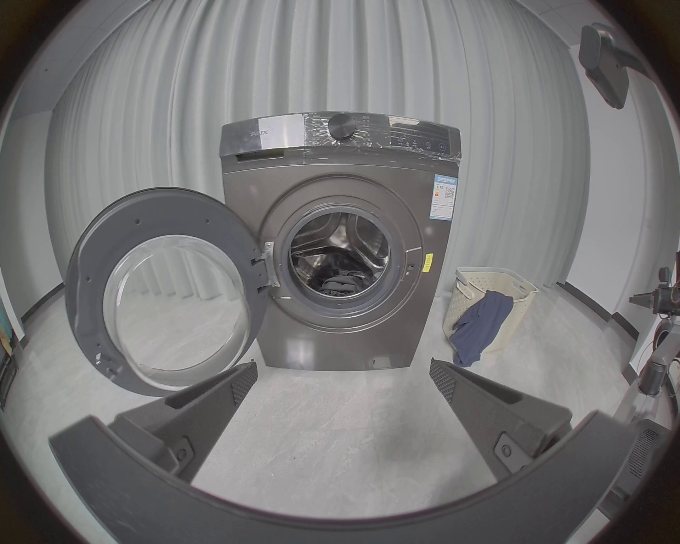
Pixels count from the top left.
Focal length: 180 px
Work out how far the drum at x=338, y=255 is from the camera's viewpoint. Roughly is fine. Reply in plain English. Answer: Approximately 805 mm.
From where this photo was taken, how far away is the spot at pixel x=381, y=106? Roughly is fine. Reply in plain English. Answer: Roughly 699 mm.
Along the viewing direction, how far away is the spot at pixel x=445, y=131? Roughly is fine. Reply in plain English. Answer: Roughly 334 mm from the viewpoint.
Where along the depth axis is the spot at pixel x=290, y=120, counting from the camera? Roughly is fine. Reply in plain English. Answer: I'd estimate 330 mm.
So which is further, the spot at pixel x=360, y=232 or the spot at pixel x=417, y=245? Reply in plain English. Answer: The spot at pixel x=360, y=232.
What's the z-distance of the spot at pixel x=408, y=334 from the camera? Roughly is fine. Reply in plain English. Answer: About 597 mm.
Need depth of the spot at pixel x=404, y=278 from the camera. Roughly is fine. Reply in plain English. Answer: The depth is 510 mm.
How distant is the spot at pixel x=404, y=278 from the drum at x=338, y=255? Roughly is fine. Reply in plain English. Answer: I get 363 mm.
